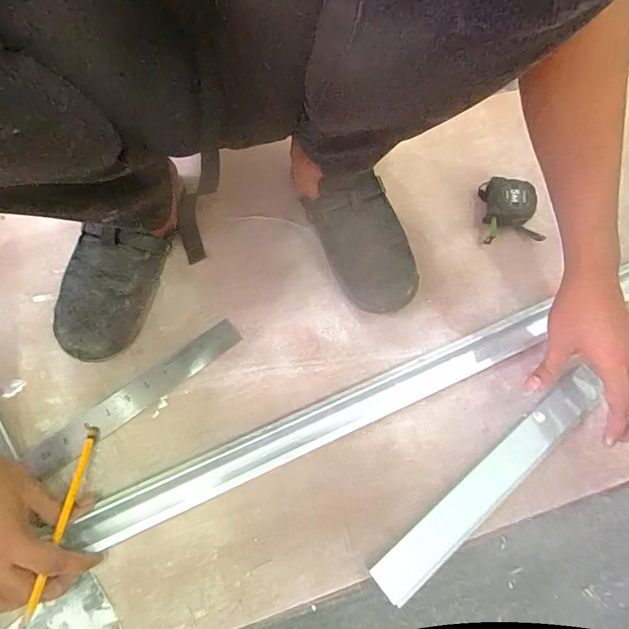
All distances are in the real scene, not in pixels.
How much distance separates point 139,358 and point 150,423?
8.1 cm

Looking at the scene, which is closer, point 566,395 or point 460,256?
point 566,395

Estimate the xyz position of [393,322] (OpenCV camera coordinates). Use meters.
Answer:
(0.105, 0.011, 0.505)

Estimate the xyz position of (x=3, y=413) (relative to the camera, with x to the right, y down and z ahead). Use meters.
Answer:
(-0.359, 0.114, 0.441)

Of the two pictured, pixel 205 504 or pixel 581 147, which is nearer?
pixel 581 147

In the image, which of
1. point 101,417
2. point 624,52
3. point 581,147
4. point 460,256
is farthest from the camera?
point 460,256

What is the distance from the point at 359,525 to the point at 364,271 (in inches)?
11.44

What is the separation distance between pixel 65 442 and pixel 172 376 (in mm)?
133

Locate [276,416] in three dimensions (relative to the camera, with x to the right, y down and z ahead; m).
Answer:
(-0.045, 0.120, 0.450)

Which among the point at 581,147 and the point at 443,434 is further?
the point at 443,434

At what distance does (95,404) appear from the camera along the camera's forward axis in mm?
449

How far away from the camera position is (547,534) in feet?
1.523

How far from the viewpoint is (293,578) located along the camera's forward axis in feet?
1.277

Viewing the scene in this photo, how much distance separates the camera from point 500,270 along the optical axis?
54.2 cm

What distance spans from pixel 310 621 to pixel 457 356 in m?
0.351

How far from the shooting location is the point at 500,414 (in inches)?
18.25

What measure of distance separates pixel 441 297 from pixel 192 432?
0.364m

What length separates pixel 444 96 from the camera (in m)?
0.243

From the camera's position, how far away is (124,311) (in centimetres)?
45.3

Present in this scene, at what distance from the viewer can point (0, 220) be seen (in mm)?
543

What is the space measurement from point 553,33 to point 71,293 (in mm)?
509

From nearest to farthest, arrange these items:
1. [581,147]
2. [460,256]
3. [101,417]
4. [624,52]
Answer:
[624,52] → [581,147] → [101,417] → [460,256]

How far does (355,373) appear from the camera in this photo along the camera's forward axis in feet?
1.553
